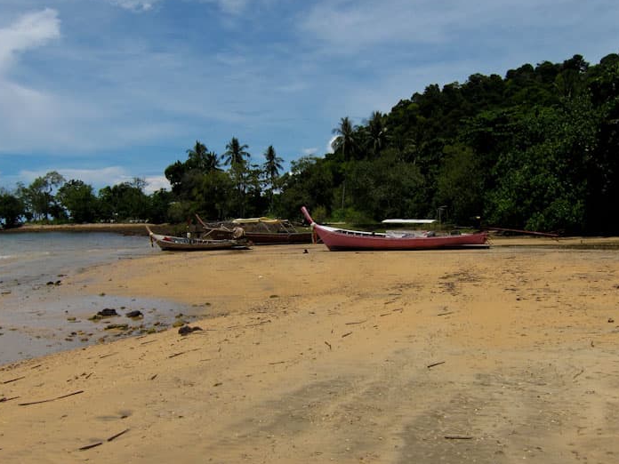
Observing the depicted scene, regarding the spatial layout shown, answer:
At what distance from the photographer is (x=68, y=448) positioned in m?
3.79

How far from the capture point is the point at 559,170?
29981mm

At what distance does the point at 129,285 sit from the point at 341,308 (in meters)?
9.04

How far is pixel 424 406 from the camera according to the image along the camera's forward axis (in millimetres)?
4136

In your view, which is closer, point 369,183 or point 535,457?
point 535,457

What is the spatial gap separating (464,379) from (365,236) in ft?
59.5

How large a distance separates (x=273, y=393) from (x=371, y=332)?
2407 mm

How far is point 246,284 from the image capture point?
1437 cm

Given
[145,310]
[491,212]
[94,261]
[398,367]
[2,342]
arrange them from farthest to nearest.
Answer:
[491,212], [94,261], [145,310], [2,342], [398,367]

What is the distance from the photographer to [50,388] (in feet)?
18.1

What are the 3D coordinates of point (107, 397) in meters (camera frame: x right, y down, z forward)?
(-1.94, 1.60, 4.88)

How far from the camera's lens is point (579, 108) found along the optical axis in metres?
29.8

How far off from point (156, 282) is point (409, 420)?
44.0ft

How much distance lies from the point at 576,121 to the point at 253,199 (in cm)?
4834

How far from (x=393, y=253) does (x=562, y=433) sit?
1761 centimetres

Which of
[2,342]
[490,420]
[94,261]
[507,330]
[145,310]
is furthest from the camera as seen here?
[94,261]

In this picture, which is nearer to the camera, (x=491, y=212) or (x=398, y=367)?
(x=398, y=367)

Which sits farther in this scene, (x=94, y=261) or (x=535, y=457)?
(x=94, y=261)

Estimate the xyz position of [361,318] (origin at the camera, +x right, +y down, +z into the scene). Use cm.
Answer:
(80, 133, 774)

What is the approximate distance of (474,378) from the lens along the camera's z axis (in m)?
4.72

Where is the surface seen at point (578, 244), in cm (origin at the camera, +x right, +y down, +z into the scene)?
(1138, 55, 2135)

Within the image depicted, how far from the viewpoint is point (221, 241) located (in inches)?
1221

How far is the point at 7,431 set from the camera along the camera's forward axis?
423cm
